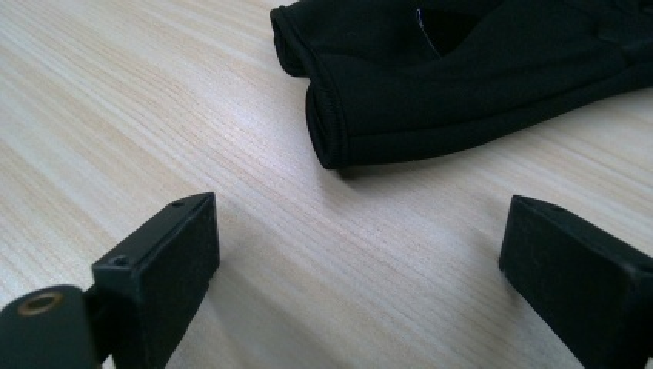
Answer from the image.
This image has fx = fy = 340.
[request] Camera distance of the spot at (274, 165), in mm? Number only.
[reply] 117
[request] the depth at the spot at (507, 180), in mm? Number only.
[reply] 115
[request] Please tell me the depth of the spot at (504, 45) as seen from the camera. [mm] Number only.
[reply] 123
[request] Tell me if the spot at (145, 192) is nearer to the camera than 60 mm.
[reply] No
